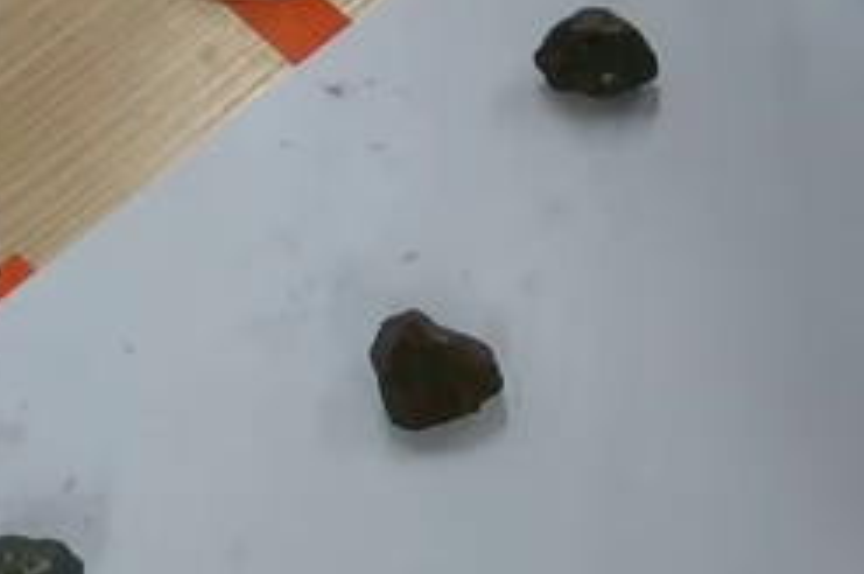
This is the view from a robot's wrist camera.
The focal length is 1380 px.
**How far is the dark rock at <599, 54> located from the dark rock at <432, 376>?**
9.1 centimeters.

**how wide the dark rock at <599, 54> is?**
2.5 centimeters.

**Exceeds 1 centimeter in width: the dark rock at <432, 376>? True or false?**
True.

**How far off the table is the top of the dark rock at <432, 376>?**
2.1 centimeters.

